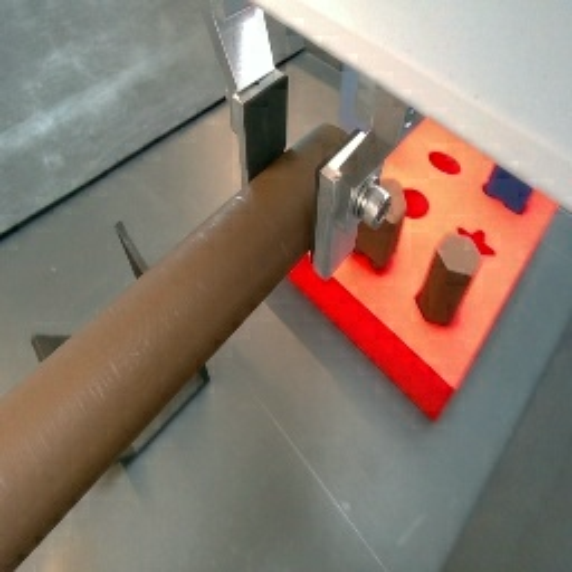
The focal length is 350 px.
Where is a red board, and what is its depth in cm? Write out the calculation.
Pixel: (378, 313)
Edges: (362, 347), (489, 197)
Span in pixels = sqrt((489 - 362)^2 + (347 - 197)^2) = 197 px
True span ≈ 18.2 cm
Distance from the camera = focal length * true span / span in pixels = 350 * 18.2 / 197 = 32.3 cm
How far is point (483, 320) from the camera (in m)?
0.291
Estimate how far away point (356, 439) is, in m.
0.298
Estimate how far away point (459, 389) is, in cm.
31.6
